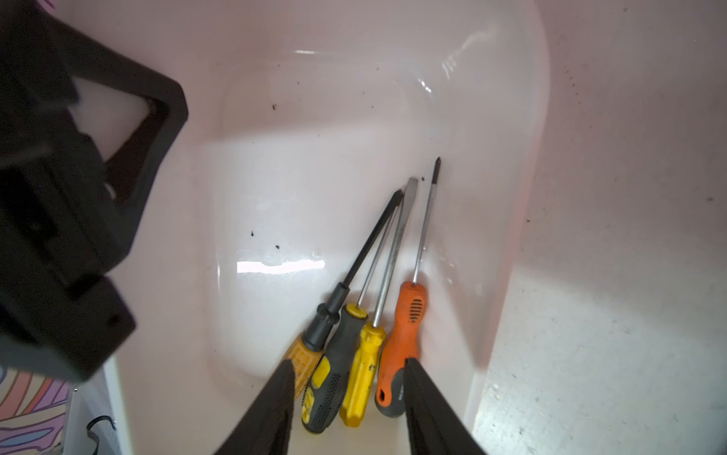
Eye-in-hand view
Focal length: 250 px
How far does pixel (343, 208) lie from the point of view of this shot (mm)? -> 167 millimeters.
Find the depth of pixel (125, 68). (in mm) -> 89 millimeters.
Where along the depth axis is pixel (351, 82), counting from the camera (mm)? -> 154 millimeters.
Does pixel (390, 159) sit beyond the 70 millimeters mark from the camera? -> Yes.
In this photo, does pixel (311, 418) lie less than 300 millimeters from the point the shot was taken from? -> Yes.
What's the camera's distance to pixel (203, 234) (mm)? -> 166 millimeters.
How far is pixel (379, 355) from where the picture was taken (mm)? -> 164 millimeters.
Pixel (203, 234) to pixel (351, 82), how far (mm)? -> 130 millimeters.
